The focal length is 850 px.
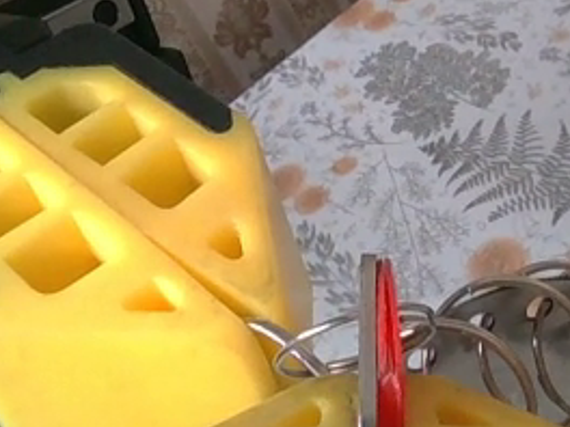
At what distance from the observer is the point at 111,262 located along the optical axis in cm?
11.2

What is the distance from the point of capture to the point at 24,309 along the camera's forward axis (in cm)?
10.7

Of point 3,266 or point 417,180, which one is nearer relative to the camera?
point 3,266

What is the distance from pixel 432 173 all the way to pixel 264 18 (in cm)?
33.4

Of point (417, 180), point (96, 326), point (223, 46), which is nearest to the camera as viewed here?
point (96, 326)

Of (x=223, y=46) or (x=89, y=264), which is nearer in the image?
(x=89, y=264)

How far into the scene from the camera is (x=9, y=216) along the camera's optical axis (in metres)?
0.120

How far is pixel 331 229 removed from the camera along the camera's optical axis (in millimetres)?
644

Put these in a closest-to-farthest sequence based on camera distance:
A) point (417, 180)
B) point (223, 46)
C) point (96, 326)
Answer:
point (96, 326)
point (417, 180)
point (223, 46)

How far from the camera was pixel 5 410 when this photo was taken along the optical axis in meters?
0.111

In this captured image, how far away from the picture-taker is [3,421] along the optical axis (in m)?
0.112

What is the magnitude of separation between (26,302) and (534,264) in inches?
18.44

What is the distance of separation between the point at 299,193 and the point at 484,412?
0.605 metres

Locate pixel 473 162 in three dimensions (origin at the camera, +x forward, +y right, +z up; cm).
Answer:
(61.7, 14.0, 3.8)

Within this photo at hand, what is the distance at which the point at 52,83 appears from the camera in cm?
13.6

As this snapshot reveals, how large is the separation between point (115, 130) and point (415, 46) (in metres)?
0.643

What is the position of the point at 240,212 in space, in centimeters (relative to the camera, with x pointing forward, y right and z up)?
(11.7, -0.6, 0.0)

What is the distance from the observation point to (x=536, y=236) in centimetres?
54.9

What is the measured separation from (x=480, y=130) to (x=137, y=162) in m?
0.544

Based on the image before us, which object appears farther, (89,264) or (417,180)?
(417,180)

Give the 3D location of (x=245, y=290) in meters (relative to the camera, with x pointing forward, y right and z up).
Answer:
(0.108, -0.005, -0.009)

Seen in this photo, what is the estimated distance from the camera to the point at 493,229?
1.866 feet

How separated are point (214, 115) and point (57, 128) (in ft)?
0.083
